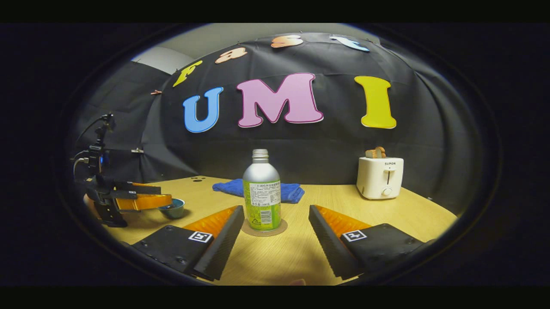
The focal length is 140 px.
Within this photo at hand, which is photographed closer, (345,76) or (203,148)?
(345,76)

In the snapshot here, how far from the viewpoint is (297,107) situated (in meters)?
0.53

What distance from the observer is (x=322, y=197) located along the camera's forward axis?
44.4cm

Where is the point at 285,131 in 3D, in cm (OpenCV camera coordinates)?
(3.8, -12.9, 56.6)

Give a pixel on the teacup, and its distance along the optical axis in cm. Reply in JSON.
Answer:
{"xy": [172, 209], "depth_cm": 23.0}

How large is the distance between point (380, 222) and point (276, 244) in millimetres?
243

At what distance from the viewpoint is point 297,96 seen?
512mm

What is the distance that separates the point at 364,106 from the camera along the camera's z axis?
441 millimetres

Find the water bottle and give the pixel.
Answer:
(261, 193)

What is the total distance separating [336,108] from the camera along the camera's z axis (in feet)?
1.59

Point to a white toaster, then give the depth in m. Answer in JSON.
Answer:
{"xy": [380, 177], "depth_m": 0.322}

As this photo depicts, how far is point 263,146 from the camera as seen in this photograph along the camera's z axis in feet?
2.00

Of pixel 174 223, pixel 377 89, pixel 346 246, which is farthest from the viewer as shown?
pixel 377 89

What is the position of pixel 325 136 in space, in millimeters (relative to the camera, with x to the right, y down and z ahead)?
(202, -99, 528)

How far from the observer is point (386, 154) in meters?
0.46

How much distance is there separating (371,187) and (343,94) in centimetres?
42.0

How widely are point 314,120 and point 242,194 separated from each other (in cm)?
42.7

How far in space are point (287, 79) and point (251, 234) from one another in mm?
636

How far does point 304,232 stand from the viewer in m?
0.24

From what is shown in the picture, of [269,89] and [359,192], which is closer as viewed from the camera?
[359,192]
